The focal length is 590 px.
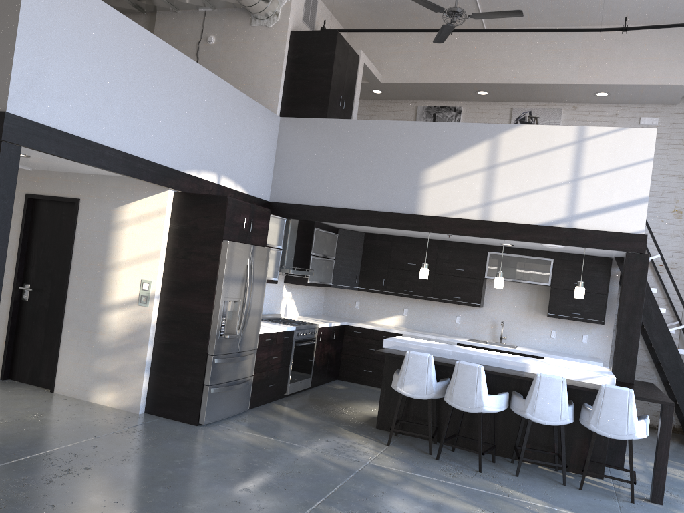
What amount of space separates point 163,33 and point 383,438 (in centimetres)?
625

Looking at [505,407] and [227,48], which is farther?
[227,48]

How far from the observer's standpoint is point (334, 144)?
734 cm

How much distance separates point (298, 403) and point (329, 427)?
0.99 m

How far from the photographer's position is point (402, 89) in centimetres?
935

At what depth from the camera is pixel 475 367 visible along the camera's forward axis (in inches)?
211

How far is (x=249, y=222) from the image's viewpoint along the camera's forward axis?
19.7ft

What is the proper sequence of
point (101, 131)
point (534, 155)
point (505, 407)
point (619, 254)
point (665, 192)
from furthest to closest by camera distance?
point (665, 192) > point (619, 254) > point (534, 155) > point (505, 407) > point (101, 131)

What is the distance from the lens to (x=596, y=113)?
8840 mm

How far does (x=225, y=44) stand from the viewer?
7.95 m

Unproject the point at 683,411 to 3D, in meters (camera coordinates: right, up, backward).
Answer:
(4.26, -1.82, -7.39)

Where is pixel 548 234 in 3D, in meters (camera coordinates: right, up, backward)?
(2.22, 0.33, -6.37)

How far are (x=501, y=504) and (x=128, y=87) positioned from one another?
456 cm

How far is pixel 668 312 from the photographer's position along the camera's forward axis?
835 centimetres

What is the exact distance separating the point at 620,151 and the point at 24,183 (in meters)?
6.36

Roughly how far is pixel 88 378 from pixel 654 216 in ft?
25.2

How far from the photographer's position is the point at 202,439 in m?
5.18

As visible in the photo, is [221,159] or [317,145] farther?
[317,145]

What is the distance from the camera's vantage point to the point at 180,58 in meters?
5.66

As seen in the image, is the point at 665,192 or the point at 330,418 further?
the point at 665,192

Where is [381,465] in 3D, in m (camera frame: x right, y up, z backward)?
(0.34, -1.73, -5.12)

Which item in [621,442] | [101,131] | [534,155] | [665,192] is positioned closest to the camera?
[101,131]

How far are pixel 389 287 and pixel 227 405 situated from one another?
382 centimetres
